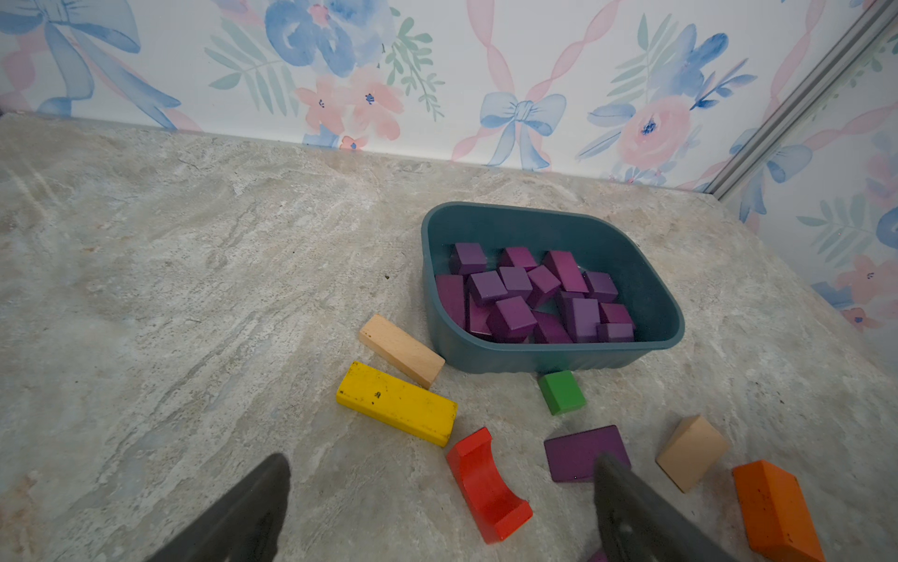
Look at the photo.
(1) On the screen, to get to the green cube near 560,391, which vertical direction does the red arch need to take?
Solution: up
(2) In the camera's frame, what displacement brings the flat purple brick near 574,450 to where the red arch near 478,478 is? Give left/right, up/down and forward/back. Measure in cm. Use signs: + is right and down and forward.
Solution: -7.5, 0.9, -1.9
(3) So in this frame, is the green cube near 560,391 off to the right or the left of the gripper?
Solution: right
